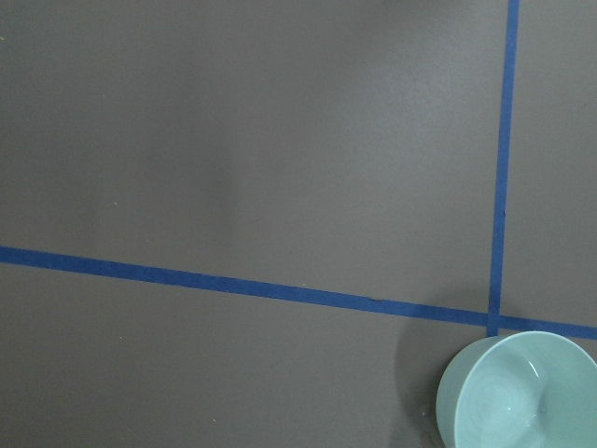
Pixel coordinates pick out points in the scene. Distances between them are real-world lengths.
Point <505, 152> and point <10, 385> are 38.3 cm apart.
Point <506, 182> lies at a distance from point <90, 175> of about 30.6 cm.
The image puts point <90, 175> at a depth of 28.6 cm.
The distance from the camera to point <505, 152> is 34.1 cm.
